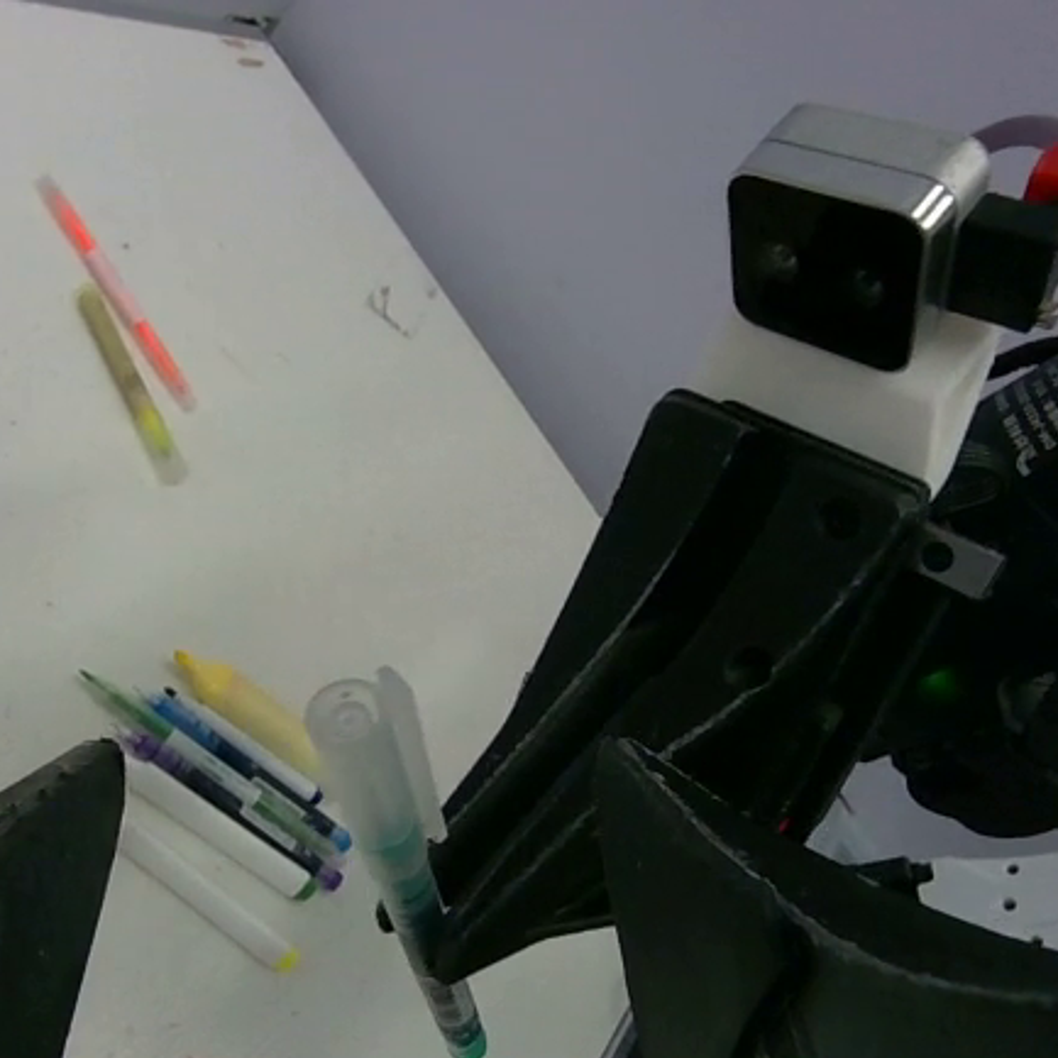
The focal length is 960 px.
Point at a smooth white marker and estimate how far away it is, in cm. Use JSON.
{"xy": [145, 849], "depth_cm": 37.6}
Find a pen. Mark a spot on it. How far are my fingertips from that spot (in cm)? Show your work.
Where the fingertips would meet: at (370, 751), depth ≈ 14.8 cm
Pen: at (96, 262), depth ≈ 51.5 cm
Forward = object depth − fingertip depth = 51.5 − 14.8 = 36.7 cm
Right of the fingertips ≈ -16.9 cm
Down from the fingertips ≈ -20.4 cm
Total distance = √(forward² + right² + down²) = √(36.7² + (-16.9)² + (-20.4)²) = 45.3 cm
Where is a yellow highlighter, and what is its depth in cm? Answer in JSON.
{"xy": [167, 458], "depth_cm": 48.6}
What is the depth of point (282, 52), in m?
0.830
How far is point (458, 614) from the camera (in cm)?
58.1
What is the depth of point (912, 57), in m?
0.594
